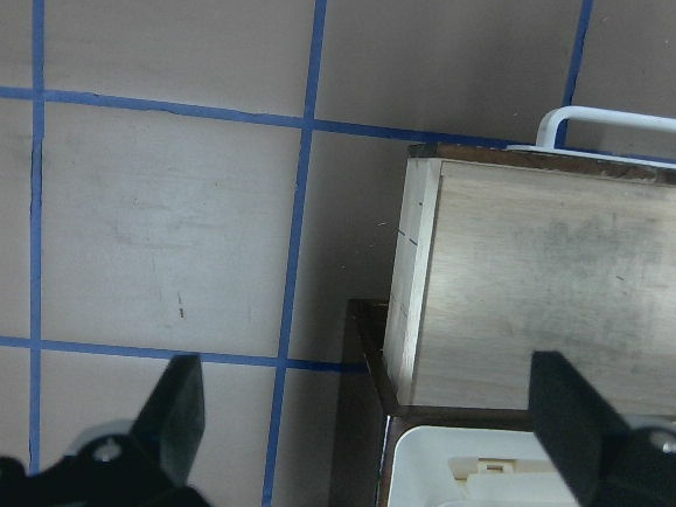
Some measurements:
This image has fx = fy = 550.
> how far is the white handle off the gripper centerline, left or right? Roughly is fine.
right by 14 cm
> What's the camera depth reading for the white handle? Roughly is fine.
36 cm
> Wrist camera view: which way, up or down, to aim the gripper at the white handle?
up
